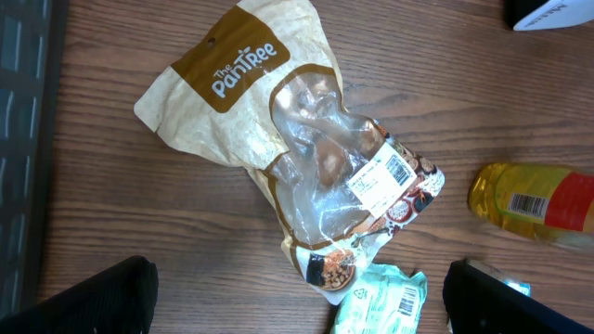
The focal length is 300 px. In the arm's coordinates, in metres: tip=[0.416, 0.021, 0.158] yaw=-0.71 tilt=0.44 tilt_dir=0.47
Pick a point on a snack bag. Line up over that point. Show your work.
Snack bag: pixel (239, 106)
Going straight down, the gripper lands at: (262, 196)
Gap right in the picture ≈ -0.019 m
Gap up in the picture ≈ 0.068 m
Picture right, in the arm's axes = (cos(yaw), sin(yaw)) = (cos(-0.71), sin(-0.71)) = (0.758, -0.652)
Picture up, in the arm's axes = (-sin(yaw), cos(yaw)) = (0.652, 0.758)
Move = gap right · picture right + gap up · picture up = -0.019 · (0.758, -0.652) + 0.068 · (0.652, 0.758) = (0.030, 0.064) m
Goal = tip + move = (0.416, 0.021) + (0.030, 0.064) = (0.446, 0.085) m
Length of the move = √(0.030² + 0.064²) = 0.071 m
Lined up already (within 0.02 m)? 0.071 ≥ 0.02, so no
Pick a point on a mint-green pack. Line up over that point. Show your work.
Mint-green pack: pixel (384, 300)
Going straight down, the gripper lands at: (262, 196)
Gap right in the picture ≈ 0.103 m
Gap up in the picture ≈ -0.088 m
Picture right, in the arm's axes = (cos(yaw), sin(yaw)) = (cos(-0.71), sin(-0.71)) = (0.758, -0.652)
Picture up, in the arm's axes = (-sin(yaw), cos(yaw)) = (0.652, 0.758)
Move = gap right · picture right + gap up · picture up = 0.103 · (0.758, -0.652) + (-0.088) · (0.652, 0.758) = (0.021, -0.134) m
Goal = tip + move = (0.416, 0.021) + (0.021, -0.134) = (0.437, -0.113) m
Length of the move = √(0.021² + (-0.134)²) = 0.136 m
Lined up already (within 0.02 m)? 0.136 ≥ 0.02, so no
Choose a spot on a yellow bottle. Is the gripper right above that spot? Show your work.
Yellow bottle: pixel (533, 199)
Going straight down, the gripper lands at: (262, 196)
Gap right in the picture ≈ 0.201 m
Gap up in the picture ≈ 0.005 m
Picture right, in the arm's axes = (cos(yaw), sin(yaw)) = (cos(-0.71), sin(-0.71)) = (0.758, -0.652)
Picture up, in the arm's axes = (-sin(yaw), cos(yaw)) = (0.652, 0.758)
Move = gap right · picture right + gap up · picture up = 0.201 · (0.758, -0.652) + 0.005 · (0.652, 0.758) = (0.156, -0.127) m
Goal = tip + move = (0.416, 0.021) + (0.156, -0.127) = (0.572, -0.106) m
Length of the move = √(0.156² + (-0.127)²) = 0.201 m
Lined up (within 0.02 m)? 0.201 ≥ 0.02, so no
